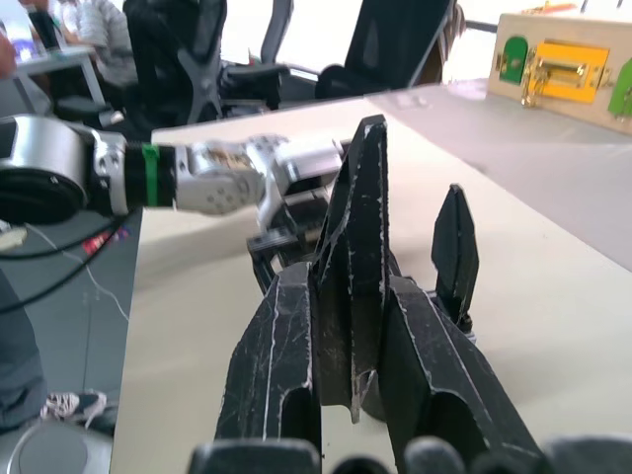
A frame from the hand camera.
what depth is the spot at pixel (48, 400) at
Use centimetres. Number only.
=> 99.3
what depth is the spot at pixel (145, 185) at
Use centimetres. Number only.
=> 31.6
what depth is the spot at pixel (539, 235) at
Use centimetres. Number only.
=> 35.5
